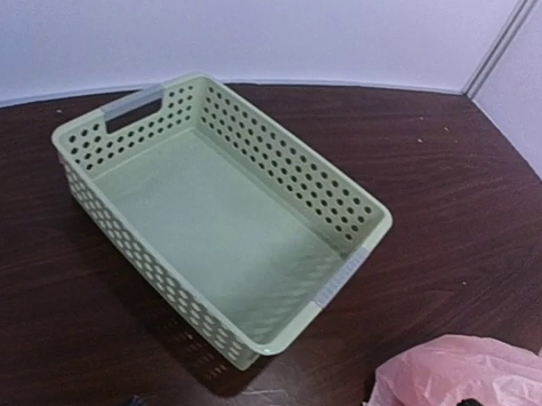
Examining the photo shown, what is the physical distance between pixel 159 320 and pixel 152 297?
0.02 meters

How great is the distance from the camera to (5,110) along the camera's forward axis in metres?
0.45

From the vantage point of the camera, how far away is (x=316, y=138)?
563mm

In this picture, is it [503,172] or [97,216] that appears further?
[503,172]

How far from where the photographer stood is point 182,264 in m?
0.37

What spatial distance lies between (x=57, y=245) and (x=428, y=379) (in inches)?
14.33

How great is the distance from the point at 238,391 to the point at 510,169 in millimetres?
697

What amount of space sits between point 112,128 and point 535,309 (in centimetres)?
61.0

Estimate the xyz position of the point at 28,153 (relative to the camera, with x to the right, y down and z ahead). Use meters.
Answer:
(-0.302, -0.064, 0.412)

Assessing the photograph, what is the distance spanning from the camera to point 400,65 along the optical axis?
0.75m

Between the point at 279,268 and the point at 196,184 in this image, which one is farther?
the point at 196,184

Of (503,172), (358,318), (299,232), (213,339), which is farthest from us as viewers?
(503,172)

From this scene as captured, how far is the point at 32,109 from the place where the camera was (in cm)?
46.2

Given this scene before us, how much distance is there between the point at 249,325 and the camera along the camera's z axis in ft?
1.14

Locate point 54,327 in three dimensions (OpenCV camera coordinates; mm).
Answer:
(-196, 108, 296)

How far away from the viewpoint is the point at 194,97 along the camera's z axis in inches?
18.39

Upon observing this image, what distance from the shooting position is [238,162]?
0.48m

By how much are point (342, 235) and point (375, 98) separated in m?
0.39

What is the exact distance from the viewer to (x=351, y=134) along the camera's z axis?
1.956 feet

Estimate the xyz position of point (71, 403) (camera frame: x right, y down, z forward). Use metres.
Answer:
(-0.168, 0.161, 0.260)

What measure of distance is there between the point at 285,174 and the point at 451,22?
56.9cm

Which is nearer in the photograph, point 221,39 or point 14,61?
point 14,61

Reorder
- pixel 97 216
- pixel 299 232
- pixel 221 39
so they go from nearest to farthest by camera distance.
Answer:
pixel 97 216
pixel 299 232
pixel 221 39
